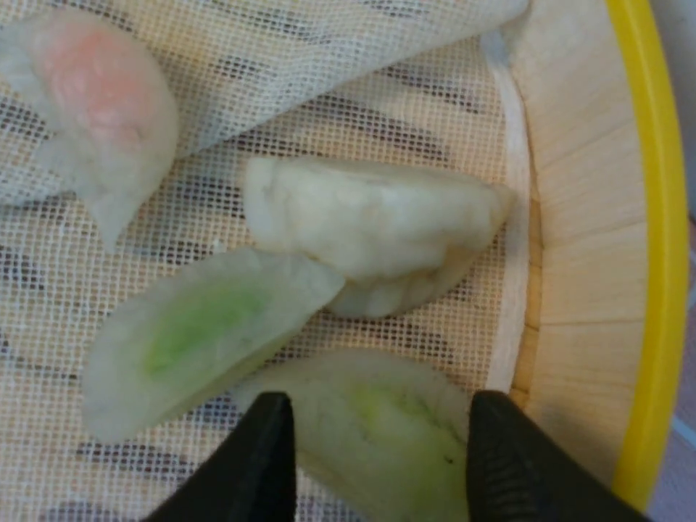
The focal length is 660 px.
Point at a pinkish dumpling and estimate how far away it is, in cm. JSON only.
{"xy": [75, 64], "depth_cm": 12.1}
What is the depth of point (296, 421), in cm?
12.1
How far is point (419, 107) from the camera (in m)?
0.147
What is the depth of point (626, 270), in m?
0.118
